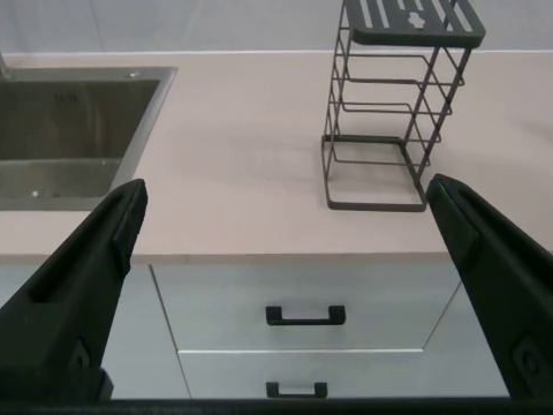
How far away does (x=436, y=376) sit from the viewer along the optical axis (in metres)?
0.638

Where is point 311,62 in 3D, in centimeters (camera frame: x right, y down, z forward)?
(7.3, -30.2, 79.8)

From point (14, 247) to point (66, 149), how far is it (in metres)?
0.460

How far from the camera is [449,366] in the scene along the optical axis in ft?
2.021

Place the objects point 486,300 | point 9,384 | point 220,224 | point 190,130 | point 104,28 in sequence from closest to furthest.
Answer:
point 9,384
point 486,300
point 220,224
point 190,130
point 104,28

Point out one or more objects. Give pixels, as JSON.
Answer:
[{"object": "rack", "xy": [396, 104]}]

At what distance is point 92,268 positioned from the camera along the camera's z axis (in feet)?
0.287

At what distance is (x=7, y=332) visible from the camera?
0.069 m

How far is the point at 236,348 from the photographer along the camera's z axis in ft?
1.800

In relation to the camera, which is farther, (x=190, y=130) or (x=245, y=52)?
(x=245, y=52)

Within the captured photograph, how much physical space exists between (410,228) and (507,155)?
0.768 feet

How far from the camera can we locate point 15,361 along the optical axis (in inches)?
2.51

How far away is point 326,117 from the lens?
2.015ft

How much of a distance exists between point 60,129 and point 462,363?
860 millimetres

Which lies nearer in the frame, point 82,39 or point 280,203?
point 280,203

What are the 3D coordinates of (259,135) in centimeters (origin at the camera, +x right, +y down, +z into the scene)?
(-2.5, -10.7, 56.7)

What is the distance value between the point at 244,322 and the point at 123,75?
53.5 cm

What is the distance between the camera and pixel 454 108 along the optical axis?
0.646 m
